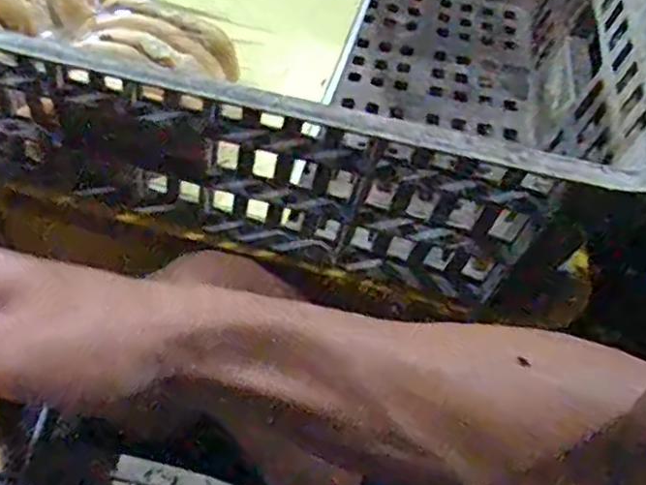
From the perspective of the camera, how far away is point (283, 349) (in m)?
0.26

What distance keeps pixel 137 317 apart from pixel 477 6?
0.57 meters

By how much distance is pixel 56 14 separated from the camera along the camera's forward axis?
1.595 feet

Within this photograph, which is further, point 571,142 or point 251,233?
point 571,142

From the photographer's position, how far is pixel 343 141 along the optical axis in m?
0.38

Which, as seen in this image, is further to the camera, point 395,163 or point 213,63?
point 213,63

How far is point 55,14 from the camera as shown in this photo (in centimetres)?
48.4

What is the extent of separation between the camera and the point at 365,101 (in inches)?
22.88

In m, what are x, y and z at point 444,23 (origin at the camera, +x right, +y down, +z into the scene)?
(0.115, -0.219, 0.660)

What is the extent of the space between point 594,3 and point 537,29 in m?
0.10

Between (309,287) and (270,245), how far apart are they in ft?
0.13

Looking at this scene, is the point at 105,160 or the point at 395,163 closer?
the point at 395,163

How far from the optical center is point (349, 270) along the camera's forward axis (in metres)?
0.46

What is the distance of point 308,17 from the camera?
66.9cm

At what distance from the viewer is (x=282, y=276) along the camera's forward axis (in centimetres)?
45.6

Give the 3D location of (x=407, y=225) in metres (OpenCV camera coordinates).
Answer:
(0.049, -0.012, 0.423)

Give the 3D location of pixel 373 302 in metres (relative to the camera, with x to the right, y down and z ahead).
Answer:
(0.030, 0.039, 0.460)

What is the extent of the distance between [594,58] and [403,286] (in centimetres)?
21.6

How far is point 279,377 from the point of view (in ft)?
0.83

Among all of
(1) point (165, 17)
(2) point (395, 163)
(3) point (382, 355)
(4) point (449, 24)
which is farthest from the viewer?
(4) point (449, 24)

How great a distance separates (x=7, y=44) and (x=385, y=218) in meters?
0.26

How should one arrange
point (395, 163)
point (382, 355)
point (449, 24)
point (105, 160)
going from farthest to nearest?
point (449, 24) → point (105, 160) → point (395, 163) → point (382, 355)

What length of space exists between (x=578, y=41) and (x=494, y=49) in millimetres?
119
